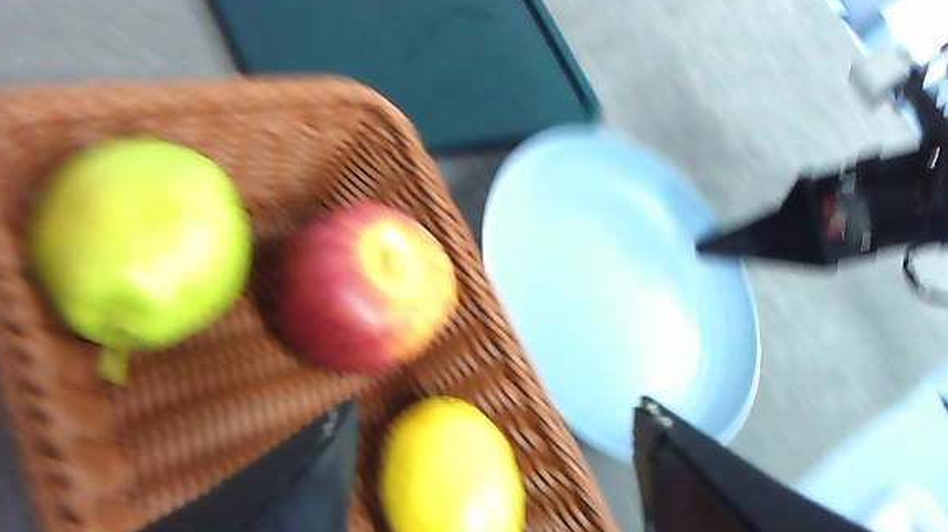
(1) After a vertical cut through the gripper's center, which piece, left or right, should I keep to get rid of the green pear?
[A] left
[B] right
Solution: [B]
(2) Would packing the green pear away shrink the tally of items right of the gripper in the camera's view?
[A] no
[B] yes
Solution: [A]
(3) Which half of the photo should I crop off to remove the part of the wicker basket at <112, 457>, right or left?
[A] right
[B] left
Solution: [B]
(4) Which half of the photo could be discarded by mistake without losing the part of the wicker basket at <112, 457>, right or left?
[A] right
[B] left
Solution: [A]
